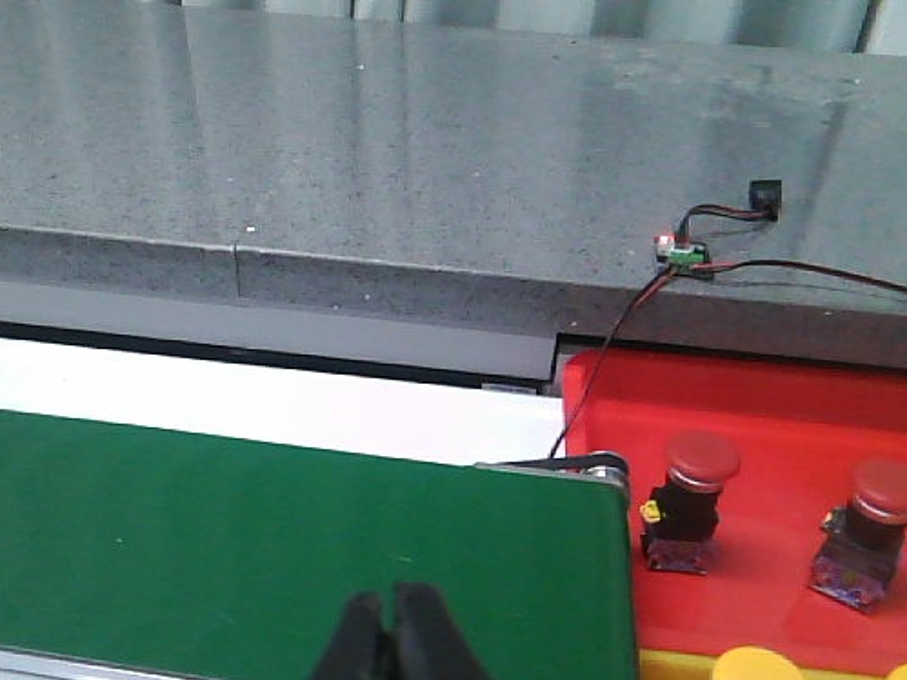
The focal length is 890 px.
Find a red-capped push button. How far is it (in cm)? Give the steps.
Location: (702, 459)
Opposite edges: (667, 461), (738, 461)
Span in the image = 738 - 667 = 71 px
Physical span: about 3.4 cm
Depth = focal length * physical span / span in the image = 890 * 3.4 / 71 = 42.6 cm
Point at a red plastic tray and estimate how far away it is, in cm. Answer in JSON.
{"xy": [802, 422], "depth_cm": 60.2}
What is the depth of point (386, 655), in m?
0.09
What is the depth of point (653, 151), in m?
0.75
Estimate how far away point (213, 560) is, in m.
0.40
